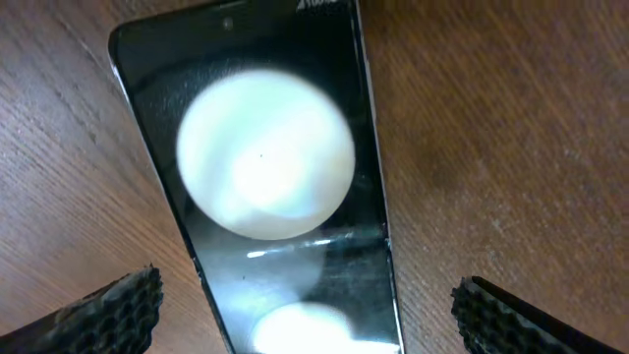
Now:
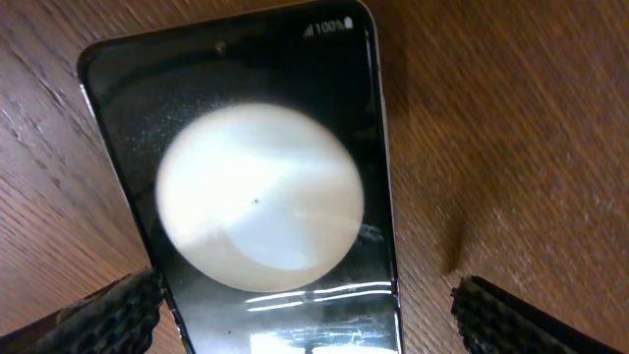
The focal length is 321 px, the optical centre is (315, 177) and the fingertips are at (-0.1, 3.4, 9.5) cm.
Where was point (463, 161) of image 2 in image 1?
[447, 116]
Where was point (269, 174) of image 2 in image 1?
[272, 131]
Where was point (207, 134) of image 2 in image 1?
[219, 98]
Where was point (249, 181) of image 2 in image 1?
[254, 135]
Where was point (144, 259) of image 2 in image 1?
[167, 208]
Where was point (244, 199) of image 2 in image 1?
[250, 153]
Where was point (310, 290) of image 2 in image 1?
[312, 236]
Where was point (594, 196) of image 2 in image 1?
[563, 147]
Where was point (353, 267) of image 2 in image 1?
[349, 214]
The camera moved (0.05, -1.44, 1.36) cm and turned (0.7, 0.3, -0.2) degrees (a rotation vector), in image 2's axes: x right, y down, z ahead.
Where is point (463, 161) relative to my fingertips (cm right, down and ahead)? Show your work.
Same point in image 1: (447, 116)
Lens distortion: small
Corrected for the turn = (447, 116) rotated by (-0.7, -0.3, 0.2) degrees = (445, 121)
Parallax in y = 121 - 161 = -40 px
Pixels from centre = 121 - 177 = -56 px
Depth = (focal length × move down - pixels from centre × move ahead) / parallax = (321 × (-1.44) - (-56) × 1.36) / (-40) = (-462.24 - (-76.16)) / (-40) = -386.08 / (-40) = 9.7 cm
Right of the camera = (x - centre x) × depth / focal length = (463 - 315) × 9.7 / 321 = 4.5 cm
Down from the camera = (y - centre y) × depth / focal length = (161 - 177) × 9.7 / 321 = -0.5 cm
From the fingertips = (right, down, depth) - fingertips = (4.5, -0.5, 9.7) - (-0.1, 3.4, 9.5) = (4.6, -3.9, 0.2) cm
Between the fingers? no
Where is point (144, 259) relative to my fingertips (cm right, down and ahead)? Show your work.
Same point in image 1: (167, 208)
Lens distortion: small
Corrected for the turn = (167, 208) rotated by (-0.7, -0.3, 0.2) degrees = (165, 212)
Parallax in y = 212 - 259 = -47 px
Pixels from centre = 212 - 177 = 35 px
Depth = (focal length × move down - pixels from centre × move ahead) / parallax = (321 × (-1.44) - 35 × 1.36) / (-47) = (-462.24 - 47.6) / (-47) = -509.84 / (-47) = 10.8 cm
Right of the camera = (x - centre x) × depth / focal length = (144 - 315) × 10.8 / 321 = -5.8 cm
Down from the camera = (y - centre y) × depth / focal length = (259 - 177) × 10.8 / 321 = 2.8 cm
From the fingertips = (right, down, depth) - fingertips = (-5.8, 2.8, 10.8) - (-0.1, 3.4, 9.5) = (-5.7, -0.6, 1.3) cm
Between the fingers? no
